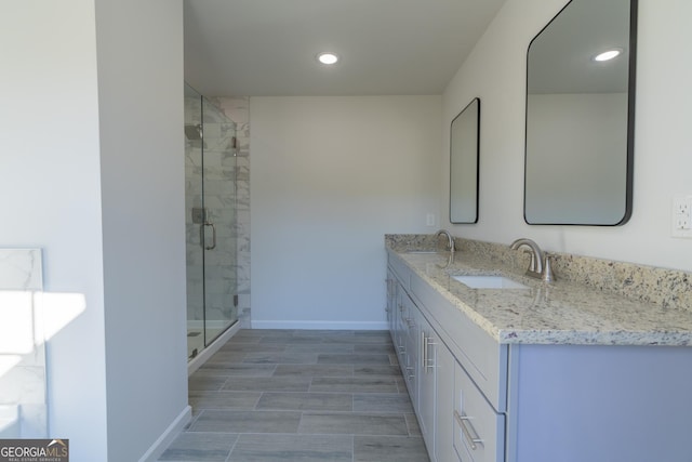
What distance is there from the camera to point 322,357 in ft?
8.59

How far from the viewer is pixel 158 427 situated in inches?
59.2

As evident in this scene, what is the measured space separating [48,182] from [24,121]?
233mm

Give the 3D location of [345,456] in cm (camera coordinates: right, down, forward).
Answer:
(0, 112, 152)

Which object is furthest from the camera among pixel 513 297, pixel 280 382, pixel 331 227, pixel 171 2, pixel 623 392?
pixel 331 227

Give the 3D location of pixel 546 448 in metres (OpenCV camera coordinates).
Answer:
(0.46, 0.50, 0.71)

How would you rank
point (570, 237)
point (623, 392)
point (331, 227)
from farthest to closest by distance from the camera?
point (331, 227), point (570, 237), point (623, 392)

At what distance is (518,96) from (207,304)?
296 centimetres

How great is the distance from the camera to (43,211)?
1.14m

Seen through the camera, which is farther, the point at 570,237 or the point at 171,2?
the point at 171,2

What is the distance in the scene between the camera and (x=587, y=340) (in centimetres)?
68

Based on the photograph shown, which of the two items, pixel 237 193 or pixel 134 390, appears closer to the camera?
pixel 134 390

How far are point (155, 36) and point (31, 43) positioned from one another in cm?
48

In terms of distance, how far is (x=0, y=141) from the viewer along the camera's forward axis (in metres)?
1.12

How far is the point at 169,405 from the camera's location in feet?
5.25

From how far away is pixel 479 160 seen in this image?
7.39 feet

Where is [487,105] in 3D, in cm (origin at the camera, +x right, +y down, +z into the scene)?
(97, -86, 211)

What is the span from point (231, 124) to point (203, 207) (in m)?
0.96

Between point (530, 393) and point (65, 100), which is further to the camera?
point (65, 100)

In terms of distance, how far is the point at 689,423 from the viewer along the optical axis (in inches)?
27.5

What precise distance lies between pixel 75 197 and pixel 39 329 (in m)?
0.52

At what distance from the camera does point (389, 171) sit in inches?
127

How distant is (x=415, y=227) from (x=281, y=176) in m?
1.52
